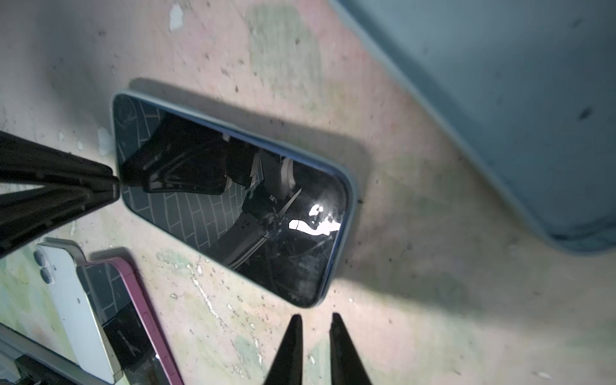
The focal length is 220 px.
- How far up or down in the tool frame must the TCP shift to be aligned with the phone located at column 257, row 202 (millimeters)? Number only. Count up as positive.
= 37
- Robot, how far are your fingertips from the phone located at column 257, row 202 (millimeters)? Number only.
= 59
